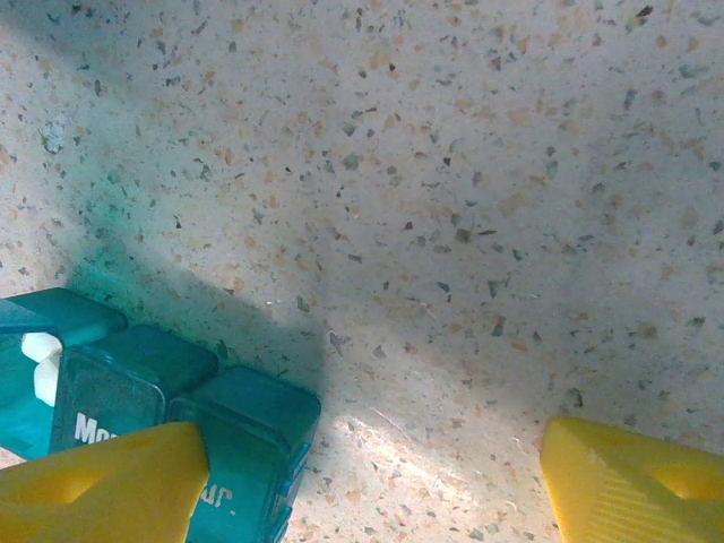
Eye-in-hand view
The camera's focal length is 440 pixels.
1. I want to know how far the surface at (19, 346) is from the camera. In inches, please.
4.7
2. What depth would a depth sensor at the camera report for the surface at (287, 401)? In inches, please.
4.0
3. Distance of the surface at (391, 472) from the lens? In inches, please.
4.3
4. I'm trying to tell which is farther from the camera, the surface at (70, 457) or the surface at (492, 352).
surface at (492, 352)
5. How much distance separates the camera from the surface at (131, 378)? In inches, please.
3.7
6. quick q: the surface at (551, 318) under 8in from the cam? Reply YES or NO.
YES
